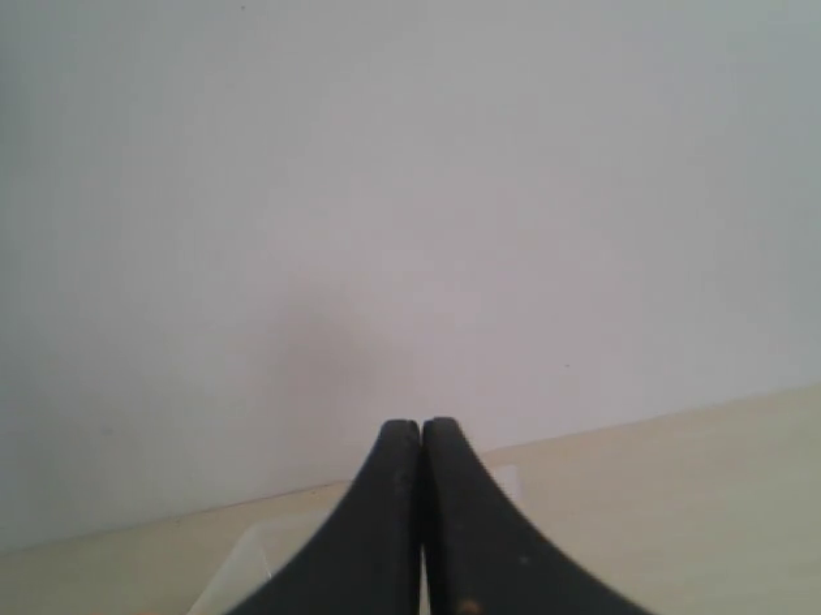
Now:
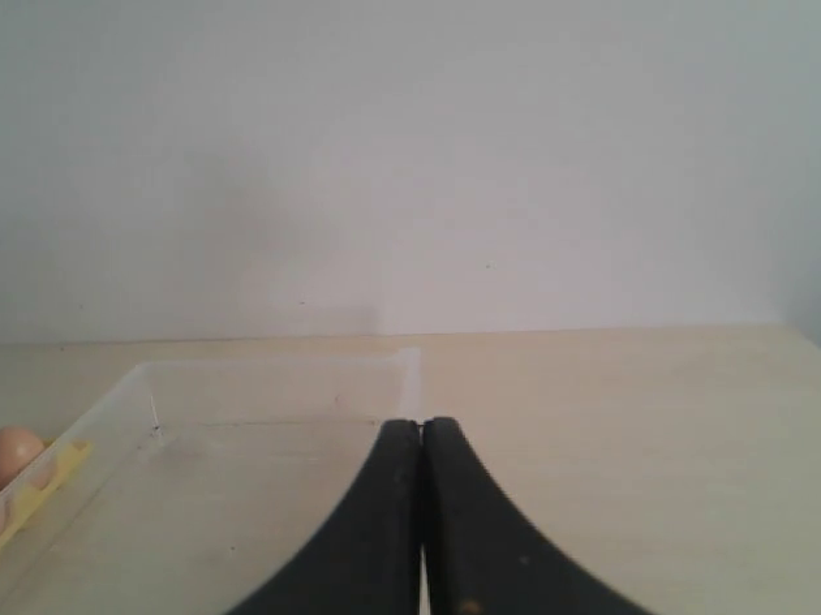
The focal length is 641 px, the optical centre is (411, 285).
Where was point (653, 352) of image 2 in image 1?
[761, 427]
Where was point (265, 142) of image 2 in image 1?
[333, 293]
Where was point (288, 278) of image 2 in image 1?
[375, 414]
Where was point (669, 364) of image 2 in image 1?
[780, 437]
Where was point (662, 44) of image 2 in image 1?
[686, 129]
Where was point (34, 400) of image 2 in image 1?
[159, 578]
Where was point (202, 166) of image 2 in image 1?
[281, 325]
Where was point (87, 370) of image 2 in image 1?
[203, 539]
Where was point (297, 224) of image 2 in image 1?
[374, 362]
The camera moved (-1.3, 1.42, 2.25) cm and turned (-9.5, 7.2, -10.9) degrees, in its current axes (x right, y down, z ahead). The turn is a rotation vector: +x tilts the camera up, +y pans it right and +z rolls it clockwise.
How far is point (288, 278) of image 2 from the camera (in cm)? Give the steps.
Match in image 1: (375, 414)
Lens distortion: small
With the camera's turn undone = (375, 414) rotated by (9.5, -7.2, 10.9) degrees = (281, 291)
Parallax in y = 291 − 278 = 13 px
Pixels from centre = 291 − 285 = 6 px
Depth = (focal length × move down − pixels from centre × move ahead) / parallax = (641 × 1.42 − 6 × 2.25) / 13 = (910.22 − 13.5) / 13 = 896.72 / 13 = 69.0 cm
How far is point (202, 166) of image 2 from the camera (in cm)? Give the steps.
Match in image 1: (281, 325)
Lens distortion: small
With the camera's turn undone = (281, 325) rotated by (9.5, -7.2, 10.9) degrees = (198, 184)
Parallax in y = 184 − 166 = 18 px
Pixels from centre = 184 − 285 = -101 px
Depth = (focal length × move down − pixels from centre × move ahead) / parallax = (641 × 1.42 − (-101) × 2.25) / 18 = (910.22 − (-227.25)) / 18 = 1137.47 / 18 = 63.2 cm
